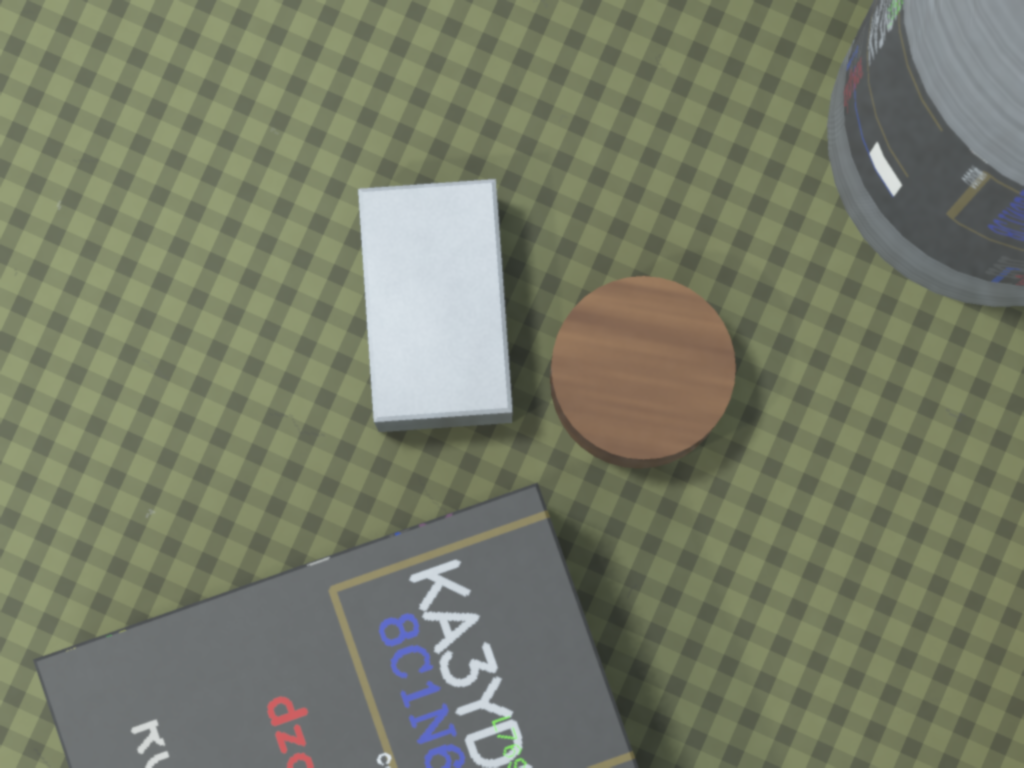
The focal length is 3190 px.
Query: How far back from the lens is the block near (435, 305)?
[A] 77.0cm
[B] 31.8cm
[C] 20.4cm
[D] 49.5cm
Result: [A]
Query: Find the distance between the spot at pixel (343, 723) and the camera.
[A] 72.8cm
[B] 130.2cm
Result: [A]
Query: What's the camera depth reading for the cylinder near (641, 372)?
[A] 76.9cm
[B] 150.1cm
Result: [A]
